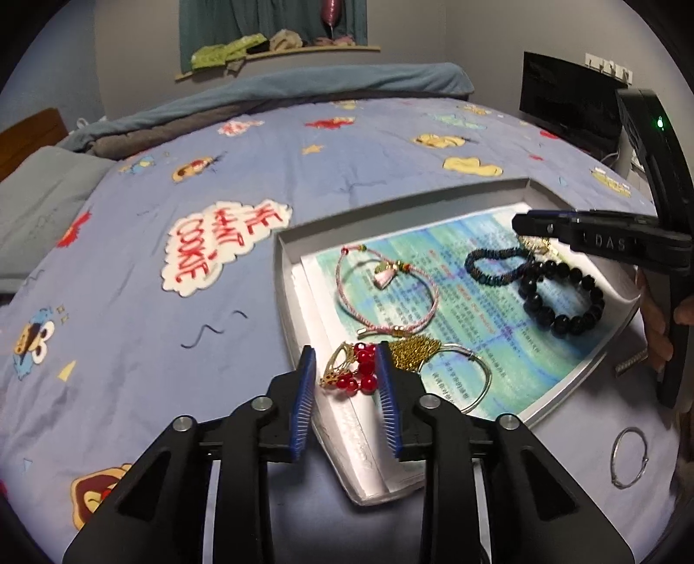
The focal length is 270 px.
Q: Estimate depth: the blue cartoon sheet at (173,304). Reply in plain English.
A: By my estimate, the blue cartoon sheet at (173,304) is 0.194 metres from the camera.
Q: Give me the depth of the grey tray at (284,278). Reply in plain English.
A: From the lens, the grey tray at (284,278) is about 0.183 metres away.
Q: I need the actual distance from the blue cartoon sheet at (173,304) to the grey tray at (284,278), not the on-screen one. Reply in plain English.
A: The distance of the blue cartoon sheet at (173,304) from the grey tray at (284,278) is about 0.107 metres.
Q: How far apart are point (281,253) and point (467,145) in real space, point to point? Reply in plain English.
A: As the crow flies, point (281,253) to point (467,145) is 0.447 metres.
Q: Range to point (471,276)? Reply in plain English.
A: The estimated depth of point (471,276) from the camera is 0.195 metres.
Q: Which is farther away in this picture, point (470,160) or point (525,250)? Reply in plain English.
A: Of the pair point (470,160) and point (525,250), the one farther out is point (470,160).
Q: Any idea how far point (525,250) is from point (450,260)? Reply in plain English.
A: The Euclidean distance from point (525,250) to point (450,260) measures 0.080 metres.
